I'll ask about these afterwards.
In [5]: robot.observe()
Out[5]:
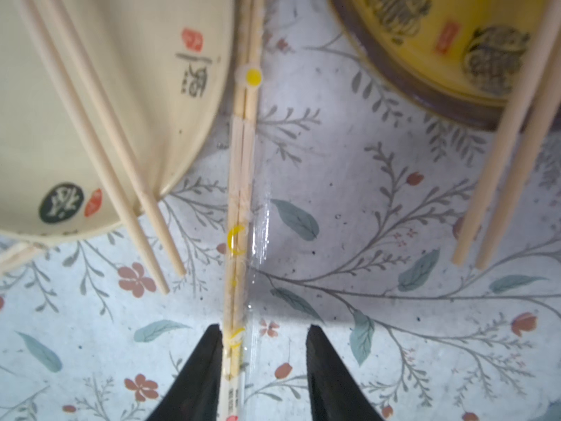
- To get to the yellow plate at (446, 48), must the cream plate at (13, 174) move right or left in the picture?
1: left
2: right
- 2
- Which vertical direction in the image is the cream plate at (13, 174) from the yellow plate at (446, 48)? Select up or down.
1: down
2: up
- 1
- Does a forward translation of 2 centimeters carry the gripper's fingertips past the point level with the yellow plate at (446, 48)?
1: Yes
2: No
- 2
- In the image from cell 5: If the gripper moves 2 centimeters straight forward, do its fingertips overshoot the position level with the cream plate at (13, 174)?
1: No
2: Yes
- 1
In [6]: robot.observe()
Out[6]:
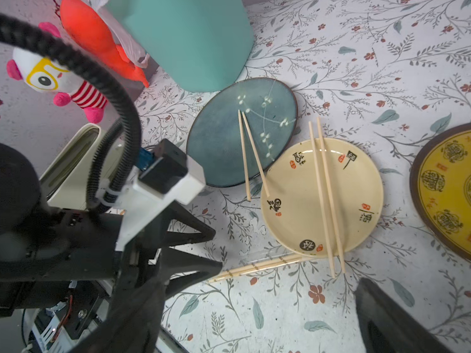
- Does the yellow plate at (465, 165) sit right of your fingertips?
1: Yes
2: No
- 1
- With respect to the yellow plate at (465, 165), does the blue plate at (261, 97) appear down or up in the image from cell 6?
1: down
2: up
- 2
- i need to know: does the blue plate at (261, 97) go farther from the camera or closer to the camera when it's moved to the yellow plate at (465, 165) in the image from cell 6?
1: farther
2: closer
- 2
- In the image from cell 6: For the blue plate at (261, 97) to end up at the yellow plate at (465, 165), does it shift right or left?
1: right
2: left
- 1
